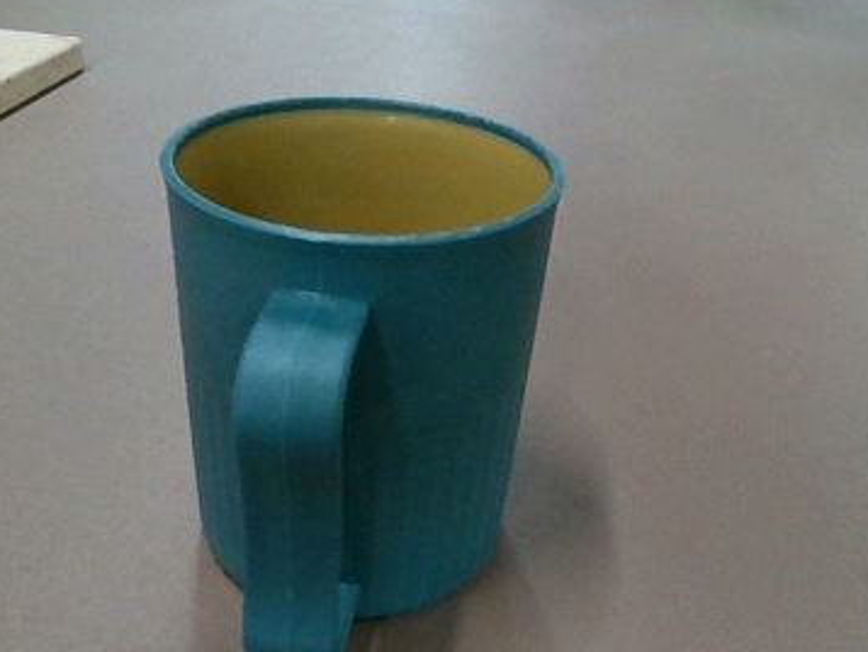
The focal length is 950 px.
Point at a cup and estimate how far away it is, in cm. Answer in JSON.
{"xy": [365, 310], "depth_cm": 16.0}
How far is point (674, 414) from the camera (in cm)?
28.7
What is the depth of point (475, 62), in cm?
63.6
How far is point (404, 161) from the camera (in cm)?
22.7
